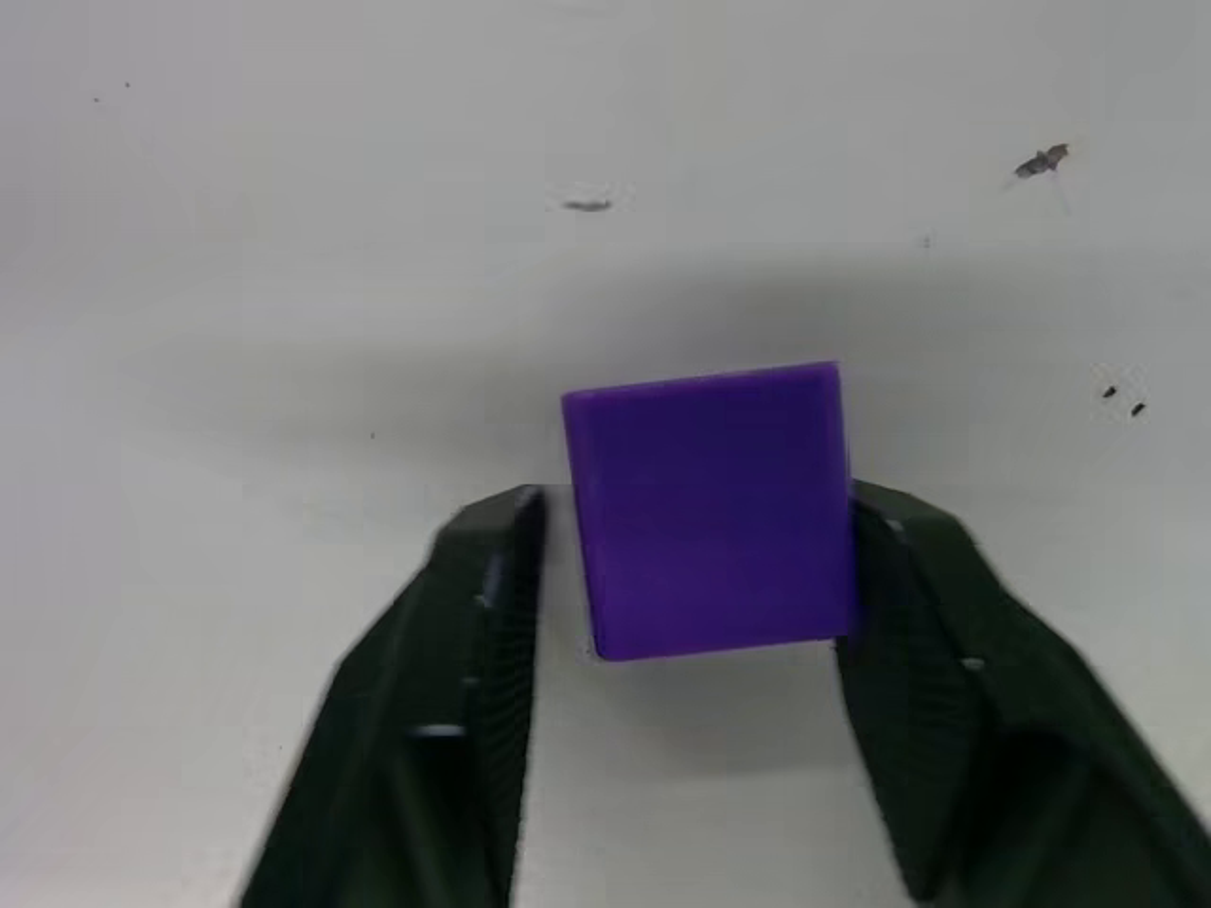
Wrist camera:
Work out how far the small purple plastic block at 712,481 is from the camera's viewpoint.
Roughly 7.7 cm
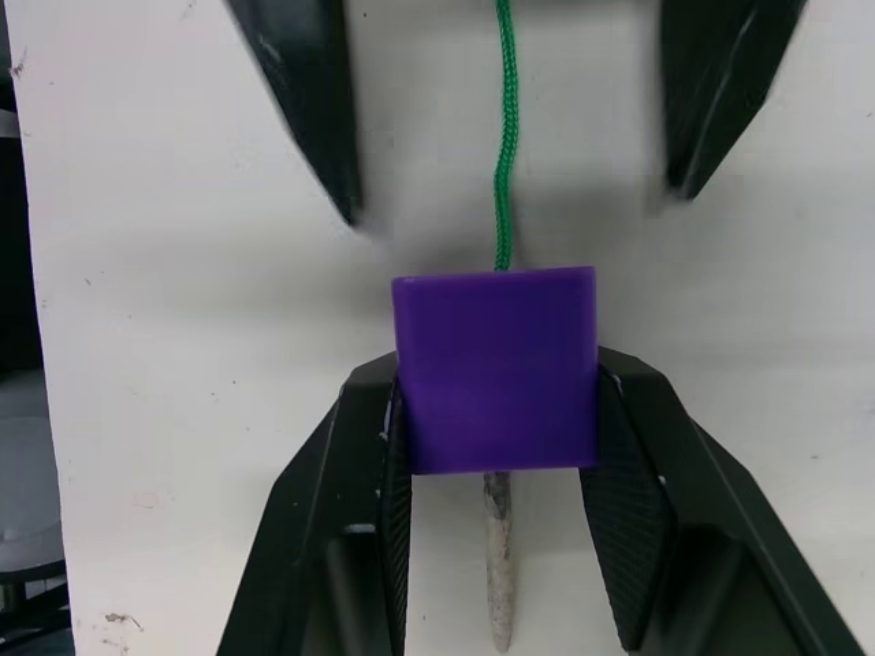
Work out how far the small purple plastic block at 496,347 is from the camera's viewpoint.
Roughly 7.7 cm
